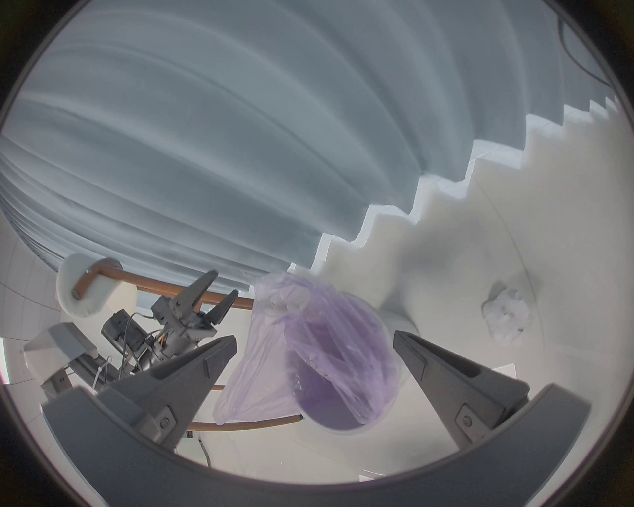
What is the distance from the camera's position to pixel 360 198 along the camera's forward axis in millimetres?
476

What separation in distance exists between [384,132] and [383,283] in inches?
14.18

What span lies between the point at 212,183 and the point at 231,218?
0.11m

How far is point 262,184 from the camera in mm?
326

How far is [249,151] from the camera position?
290mm

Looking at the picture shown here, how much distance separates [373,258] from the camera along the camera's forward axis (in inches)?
19.37

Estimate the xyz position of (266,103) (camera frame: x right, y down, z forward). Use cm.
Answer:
(-8.4, -26.2, 22.7)

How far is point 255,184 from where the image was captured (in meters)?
0.32

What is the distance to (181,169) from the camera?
1.092 ft

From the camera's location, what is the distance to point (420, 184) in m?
0.43

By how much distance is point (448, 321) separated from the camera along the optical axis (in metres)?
0.29

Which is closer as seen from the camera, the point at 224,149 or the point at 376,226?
the point at 224,149

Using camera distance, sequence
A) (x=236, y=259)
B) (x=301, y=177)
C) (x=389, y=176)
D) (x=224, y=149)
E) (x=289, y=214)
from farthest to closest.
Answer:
(x=236, y=259) > (x=289, y=214) > (x=301, y=177) > (x=389, y=176) > (x=224, y=149)

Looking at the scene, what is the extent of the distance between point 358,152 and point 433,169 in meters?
0.23

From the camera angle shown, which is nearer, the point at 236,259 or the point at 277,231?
the point at 277,231

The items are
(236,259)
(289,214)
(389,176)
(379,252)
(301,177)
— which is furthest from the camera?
(236,259)

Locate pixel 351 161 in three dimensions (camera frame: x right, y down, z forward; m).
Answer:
(0.072, -0.188, 0.312)

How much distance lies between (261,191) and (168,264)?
26.67 inches

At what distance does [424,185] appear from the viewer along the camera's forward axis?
41.9 cm

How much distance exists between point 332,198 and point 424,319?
373 millimetres

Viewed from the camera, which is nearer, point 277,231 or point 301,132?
point 301,132

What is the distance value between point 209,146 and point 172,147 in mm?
69

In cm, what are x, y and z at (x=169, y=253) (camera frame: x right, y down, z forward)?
(-62.5, -0.8, 59.0)
